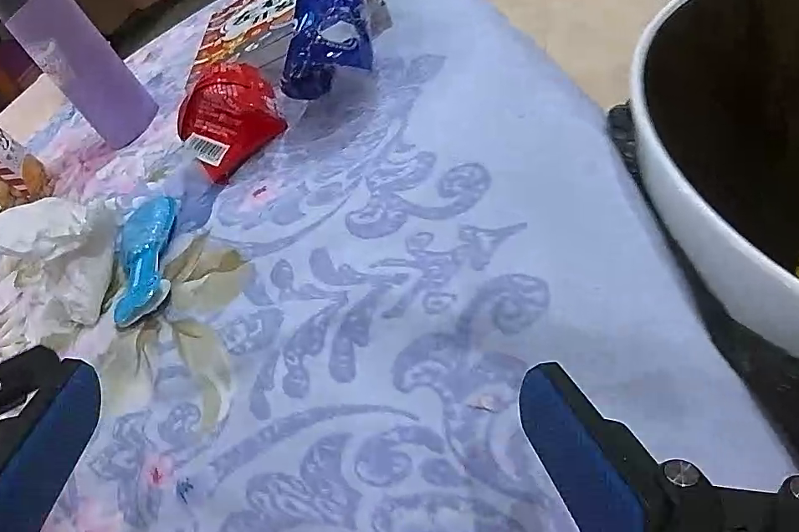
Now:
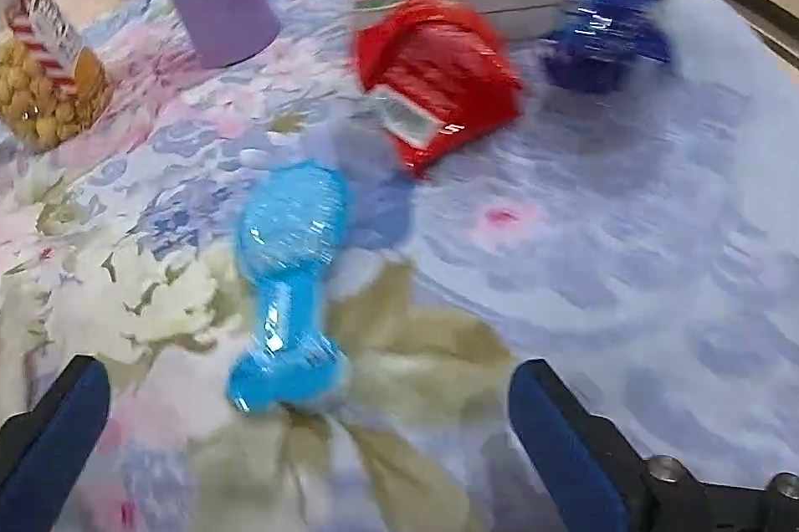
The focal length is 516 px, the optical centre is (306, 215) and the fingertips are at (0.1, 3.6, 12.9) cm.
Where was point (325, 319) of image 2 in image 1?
[160, 271]
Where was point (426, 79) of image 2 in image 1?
[217, 121]
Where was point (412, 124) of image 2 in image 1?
[213, 152]
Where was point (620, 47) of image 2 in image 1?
[309, 63]
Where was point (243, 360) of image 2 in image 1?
[117, 302]
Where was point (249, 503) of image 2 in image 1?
[125, 379]
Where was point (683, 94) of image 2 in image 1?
[400, 73]
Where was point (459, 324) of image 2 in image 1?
[222, 254]
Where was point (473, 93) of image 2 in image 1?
[245, 122]
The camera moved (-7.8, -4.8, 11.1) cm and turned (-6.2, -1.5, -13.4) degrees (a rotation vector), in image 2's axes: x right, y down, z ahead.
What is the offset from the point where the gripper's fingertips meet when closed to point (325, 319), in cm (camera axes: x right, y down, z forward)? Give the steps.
In image 1: (160, 271)
Lens distortion: small
Without the rotation = (160, 271) rotated by (6.2, 1.5, 13.4) degrees = (172, 182)
Shift in x = 172 - 325 = -153 px
Pixels from centre = 172 - 306 = -134 px
Depth = (focal length · move right - pixels from centre · move ahead) / shift = (516 · (-7.8) - (-134) · 11.1) / (-153) = (-4024.8 - (-1487.4)) / (-153) = -2537.4 / (-153) = 16.6 cm
Right of the camera = (x - centre x) · depth / focal length = (325 - 306) · 16.6 / 516 = 0.6 cm
Down from the camera = (y - centre y) · depth / focal length = (319 - 215) · 16.6 / 516 = 3.3 cm
From the fingertips = (right, down, depth) - fingertips = (0.6, 3.3, 16.6) - (0.1, 3.6, 12.9) = (0.5, -0.3, 3.7) cm
If I closed now, would that point be between the fingertips? no
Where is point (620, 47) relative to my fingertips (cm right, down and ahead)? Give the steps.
In image 1: (309, 63)
Lens distortion: too large to triangulate
Depth ≈ 14.7 cm
Right of the camera ≈ 10.8 cm
Down from the camera ≈ -5.8 cm
From the fingertips = (right, down, depth) - fingertips = (10.8, -5.8, 14.7) - (0.1, 3.6, 12.9) = (10.7, -9.4, 1.8) cm
If I closed now, would that point be between the fingertips? no
